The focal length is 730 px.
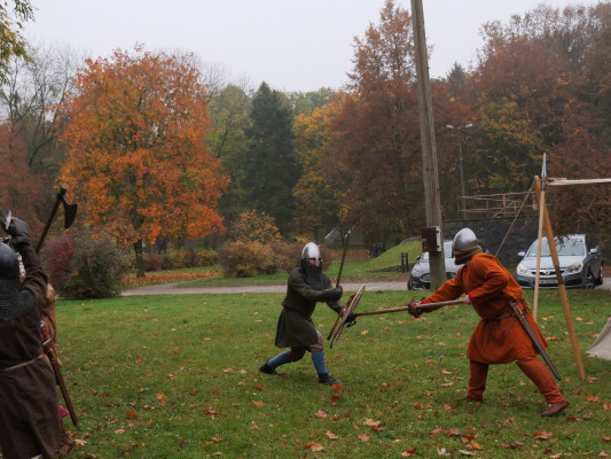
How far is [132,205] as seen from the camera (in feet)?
118

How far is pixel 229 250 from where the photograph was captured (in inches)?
1246

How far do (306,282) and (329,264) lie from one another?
2738cm

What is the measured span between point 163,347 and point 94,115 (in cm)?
2510

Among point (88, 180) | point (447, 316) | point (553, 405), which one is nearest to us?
point (553, 405)

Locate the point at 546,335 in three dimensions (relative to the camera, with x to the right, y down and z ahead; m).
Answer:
(4.03, 1.80, 12.50)

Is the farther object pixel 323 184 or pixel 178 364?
pixel 323 184

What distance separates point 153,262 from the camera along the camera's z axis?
41.4 metres

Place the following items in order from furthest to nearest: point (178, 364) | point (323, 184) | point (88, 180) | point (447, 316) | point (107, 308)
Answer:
point (323, 184)
point (88, 180)
point (107, 308)
point (447, 316)
point (178, 364)

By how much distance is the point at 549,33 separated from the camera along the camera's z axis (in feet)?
174

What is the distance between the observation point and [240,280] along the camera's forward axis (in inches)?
1197

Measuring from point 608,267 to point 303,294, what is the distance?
81.1ft

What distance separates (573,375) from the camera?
31.2 ft

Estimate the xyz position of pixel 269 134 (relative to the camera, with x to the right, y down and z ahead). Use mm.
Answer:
(-2642, -6714, 53699)

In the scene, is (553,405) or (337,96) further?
(337,96)

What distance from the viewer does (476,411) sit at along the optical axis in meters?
7.75

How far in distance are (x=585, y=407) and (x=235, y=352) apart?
5.53 m

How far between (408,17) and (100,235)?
2164 centimetres

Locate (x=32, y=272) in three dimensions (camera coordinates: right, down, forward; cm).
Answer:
(-206, 32, 539)

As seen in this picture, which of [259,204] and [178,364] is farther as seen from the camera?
[259,204]

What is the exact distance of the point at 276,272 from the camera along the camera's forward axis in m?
32.0

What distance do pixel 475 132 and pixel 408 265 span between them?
15.2 metres

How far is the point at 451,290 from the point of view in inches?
333
